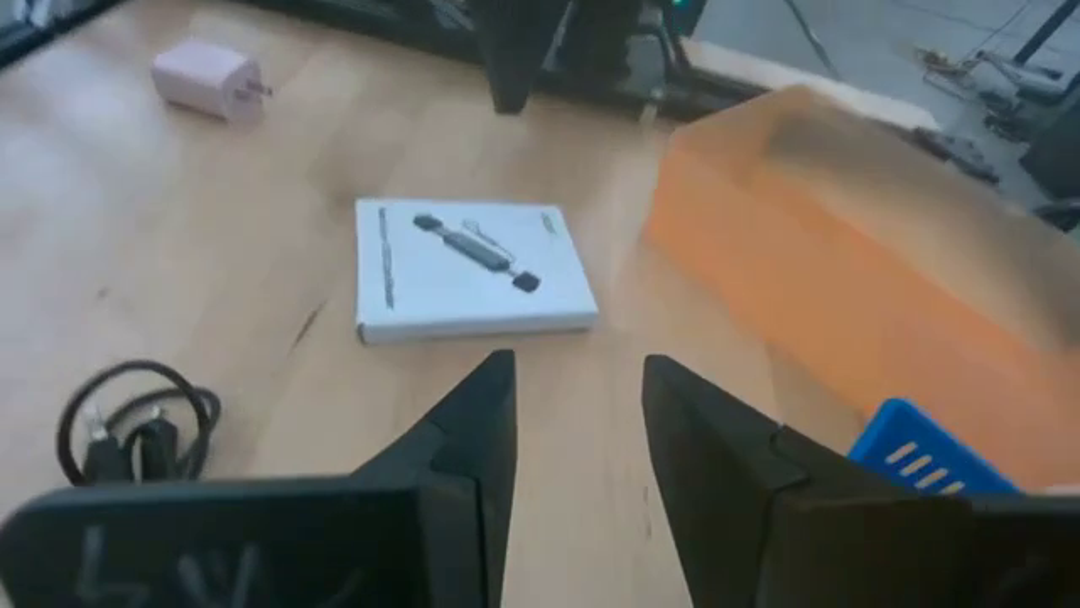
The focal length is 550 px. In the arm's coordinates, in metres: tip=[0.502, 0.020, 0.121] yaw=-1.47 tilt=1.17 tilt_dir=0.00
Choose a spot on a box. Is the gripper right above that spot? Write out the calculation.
Box: at (469, 271)
Going straight down, the gripper lands at: (486, 603)
Offset right in the image ≈ -0.024 m
Offset up in the image ≈ 0.143 m
Image right, in the arm's axes = (cos(yaw), sin(yaw)) = (cos(-1.47), sin(-1.47)) = (0.101, -0.995)
Image up, in the arm's axes = (-sin(yaw), cos(yaw)) = (0.995, 0.101)
Move = offset right * image right + offset up * image up = -0.024 * (0.101, -0.995) + 0.143 * (0.995, 0.101) = (0.140, 0.038) m
New position = tip + move = (0.502, 0.020) + (0.140, 0.038) = (0.642, 0.058) m
Distance to move = sqrt(0.140^2 + 0.038^2) = 0.145 m
Lined up (within 0.02 m)? 0.145 >= 0.02, so no
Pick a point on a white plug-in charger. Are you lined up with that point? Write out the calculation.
White plug-in charger: at (208, 78)
Going straight down, the gripper lands at: (486, 603)
Offset right in the image ≈ -0.189 m
Offset up in the image ≈ 0.251 m
Image right, in the arm's axes = (cos(yaw), sin(yaw)) = (cos(-1.47), sin(-1.47)) = (0.101, -0.995)
Image up, in the arm's axes = (-sin(yaw), cos(yaw)) = (0.995, 0.101)
Move = offset right * image right + offset up * image up = -0.189 * (0.101, -0.995) + 0.251 * (0.995, 0.101) = (0.231, 0.213) m
New position = tip + move = (0.502, 0.020) + (0.231, 0.213) = (0.733, 0.233) m
Distance to move = sqrt(0.231^2 + 0.213^2) = 0.314 m
Lined up (within 0.02 m)? 0.314 >= 0.02, so no
